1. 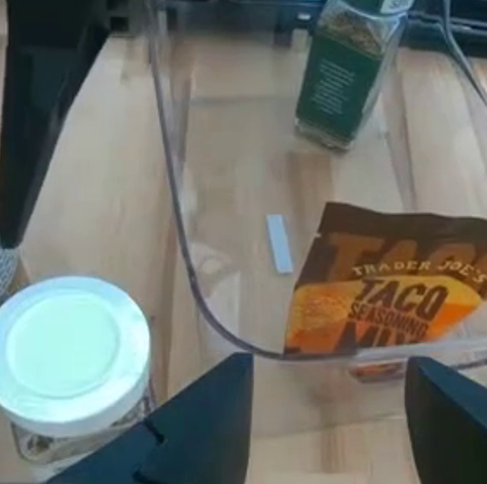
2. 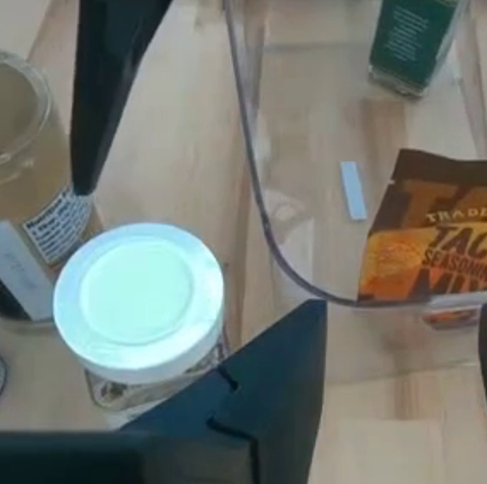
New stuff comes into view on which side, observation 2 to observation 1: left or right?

Right.

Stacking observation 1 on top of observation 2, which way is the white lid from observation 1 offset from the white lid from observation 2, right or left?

Left.

